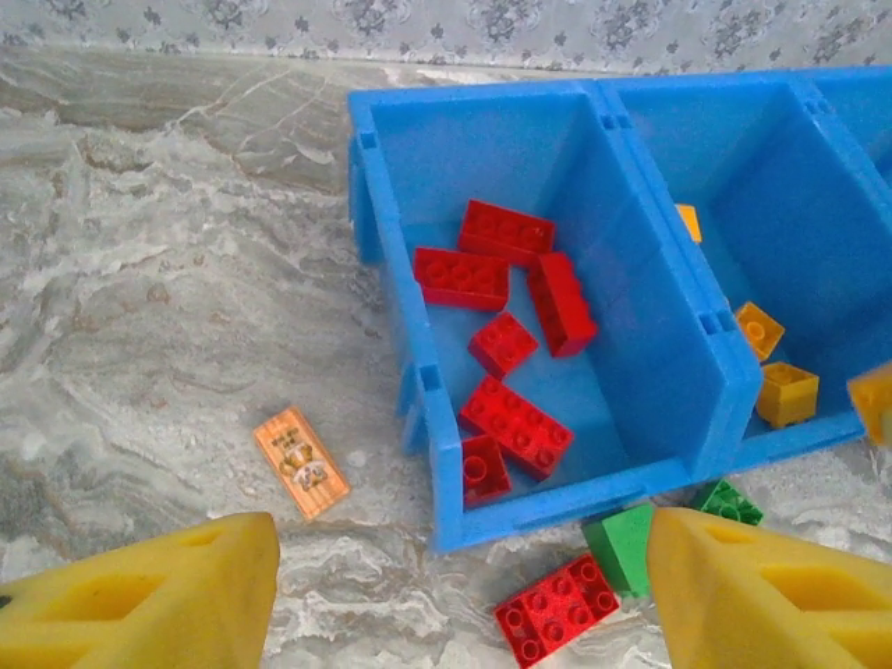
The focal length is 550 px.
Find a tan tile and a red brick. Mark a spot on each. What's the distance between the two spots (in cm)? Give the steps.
Tan tile: pixel (301, 463), depth ≈ 30.4 cm
Red brick: pixel (558, 608), depth ≈ 28.7 cm
Difference in the image plane ≈ 15.8 cm
Depth difference = 30.4 − 28.7 = 1.7 cm
Distance = √(difference in the image plane² + depth difference²) = √(15.8² + 1.7²) = 15.9 cm
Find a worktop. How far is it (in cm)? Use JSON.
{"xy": [167, 321], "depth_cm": 34.2}
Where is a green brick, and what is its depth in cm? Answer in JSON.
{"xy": [623, 540], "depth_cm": 29.6}
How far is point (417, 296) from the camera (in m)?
0.248
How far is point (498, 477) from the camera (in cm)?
28.9
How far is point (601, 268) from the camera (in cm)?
34.1
